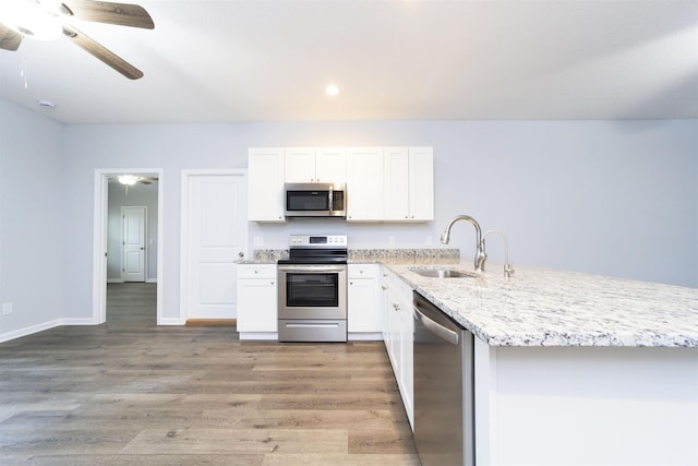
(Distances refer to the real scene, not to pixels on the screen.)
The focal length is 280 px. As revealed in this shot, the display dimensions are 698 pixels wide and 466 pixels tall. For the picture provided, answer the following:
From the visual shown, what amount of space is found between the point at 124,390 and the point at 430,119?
412cm

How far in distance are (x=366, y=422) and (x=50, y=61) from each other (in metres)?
3.86

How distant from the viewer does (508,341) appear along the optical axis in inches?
25.7

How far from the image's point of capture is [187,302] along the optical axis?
3.69 meters

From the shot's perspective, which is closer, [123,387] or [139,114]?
[123,387]

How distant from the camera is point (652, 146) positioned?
362 centimetres

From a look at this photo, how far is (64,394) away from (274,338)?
1.65 metres

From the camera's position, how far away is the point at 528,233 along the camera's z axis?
3629 millimetres

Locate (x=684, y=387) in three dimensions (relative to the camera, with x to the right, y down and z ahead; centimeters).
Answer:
(81, 37, 67)

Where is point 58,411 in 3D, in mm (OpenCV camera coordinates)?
(-1922, 1183, 1825)

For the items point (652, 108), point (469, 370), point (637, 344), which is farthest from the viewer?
point (652, 108)

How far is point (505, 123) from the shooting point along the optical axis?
12.0ft

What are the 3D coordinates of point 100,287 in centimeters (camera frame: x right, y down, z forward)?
(-334, 73, 371)

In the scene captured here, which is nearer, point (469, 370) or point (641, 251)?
point (469, 370)

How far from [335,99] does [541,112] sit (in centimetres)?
255

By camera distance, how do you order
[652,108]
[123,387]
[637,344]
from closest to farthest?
[637,344] < [123,387] < [652,108]

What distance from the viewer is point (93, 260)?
369cm

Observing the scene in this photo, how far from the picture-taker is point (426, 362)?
3.87 ft

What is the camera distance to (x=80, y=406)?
6.18 feet

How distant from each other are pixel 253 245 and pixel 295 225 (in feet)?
2.00

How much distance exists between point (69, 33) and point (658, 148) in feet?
19.9

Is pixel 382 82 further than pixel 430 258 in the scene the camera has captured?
No

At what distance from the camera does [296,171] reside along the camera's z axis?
333 cm
